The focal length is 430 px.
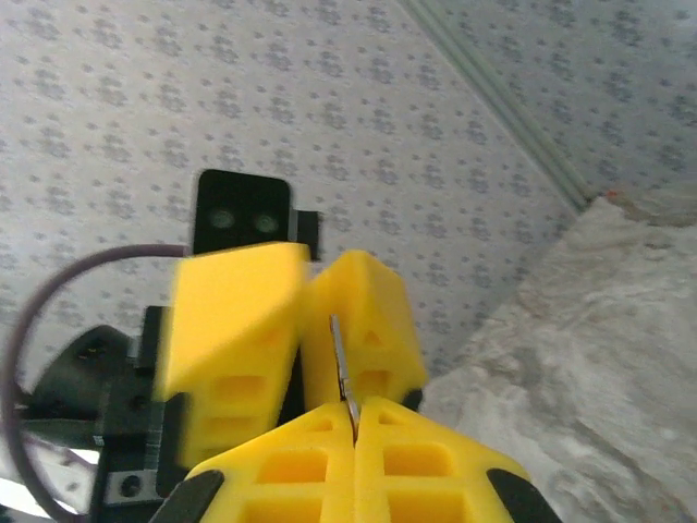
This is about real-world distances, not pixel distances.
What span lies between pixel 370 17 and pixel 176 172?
418mm

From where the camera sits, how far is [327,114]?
2.349ft

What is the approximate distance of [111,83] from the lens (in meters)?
0.662

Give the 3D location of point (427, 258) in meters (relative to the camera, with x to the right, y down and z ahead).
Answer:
(0.138, -0.006, 0.761)

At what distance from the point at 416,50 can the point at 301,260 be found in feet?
2.488

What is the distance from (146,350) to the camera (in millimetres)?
145

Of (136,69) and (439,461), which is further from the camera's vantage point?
(136,69)

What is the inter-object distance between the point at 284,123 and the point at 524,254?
49.5 cm

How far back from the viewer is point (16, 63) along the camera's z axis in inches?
25.24

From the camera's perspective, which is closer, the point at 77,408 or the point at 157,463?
the point at 157,463

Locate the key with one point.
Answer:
[341, 365]

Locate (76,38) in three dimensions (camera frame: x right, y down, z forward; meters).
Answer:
(-0.423, -0.346, 0.651)

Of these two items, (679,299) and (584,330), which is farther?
(584,330)

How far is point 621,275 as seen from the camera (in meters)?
0.548

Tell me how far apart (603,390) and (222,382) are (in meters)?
0.464

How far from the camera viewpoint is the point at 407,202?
74.9cm

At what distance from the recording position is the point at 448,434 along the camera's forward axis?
7.4cm

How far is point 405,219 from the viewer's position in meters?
0.750
